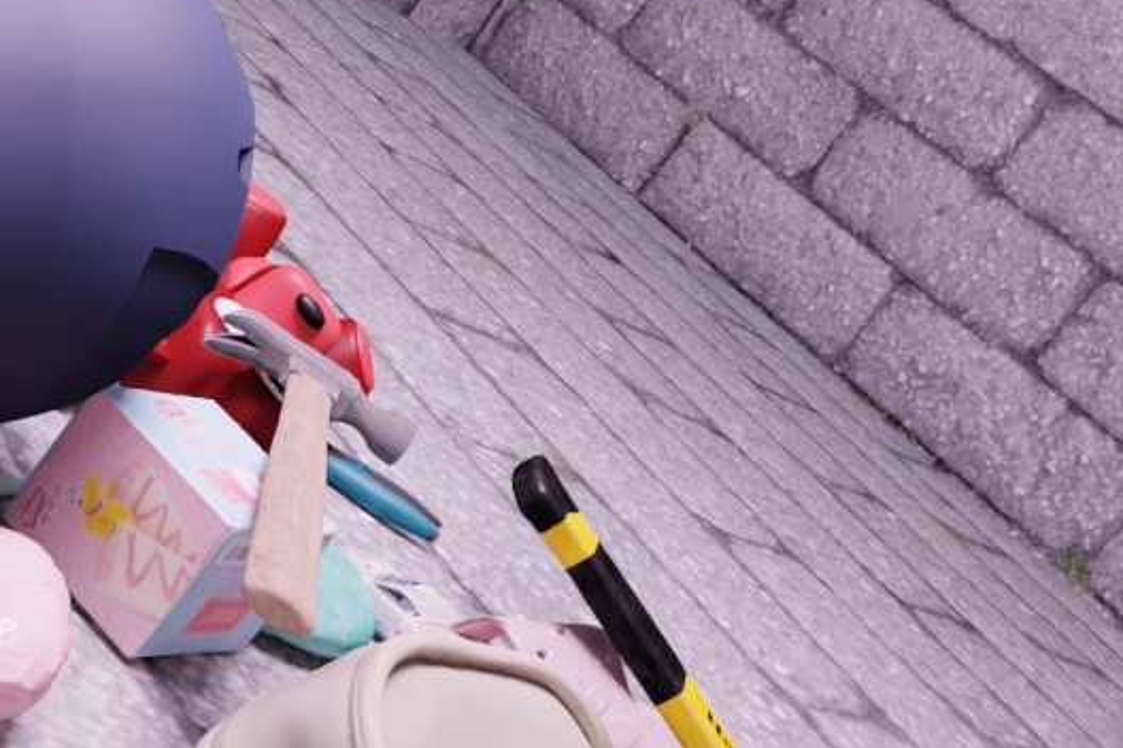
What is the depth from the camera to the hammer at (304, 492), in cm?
85.9
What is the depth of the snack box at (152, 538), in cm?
85.9
